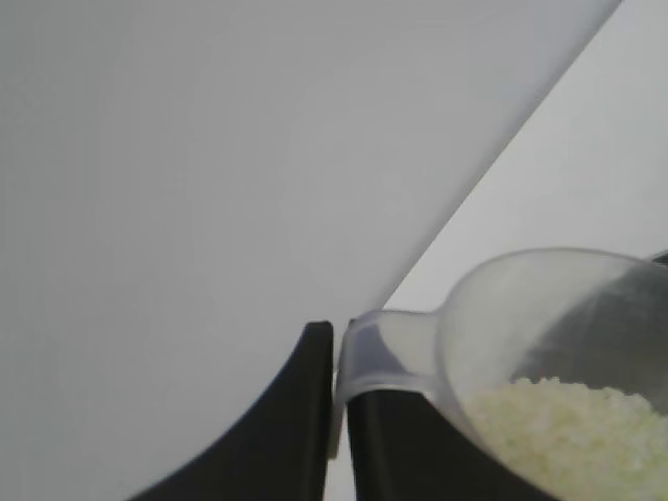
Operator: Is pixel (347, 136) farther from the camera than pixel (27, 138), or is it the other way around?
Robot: pixel (347, 136)
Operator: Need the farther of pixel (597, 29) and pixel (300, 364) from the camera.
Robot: pixel (597, 29)
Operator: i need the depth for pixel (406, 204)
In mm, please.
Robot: 496 millimeters
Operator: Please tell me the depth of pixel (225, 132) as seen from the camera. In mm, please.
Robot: 407 millimeters
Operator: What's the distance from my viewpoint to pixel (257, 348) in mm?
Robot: 460 millimeters
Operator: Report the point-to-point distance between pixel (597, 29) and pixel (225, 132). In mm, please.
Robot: 378 millimeters
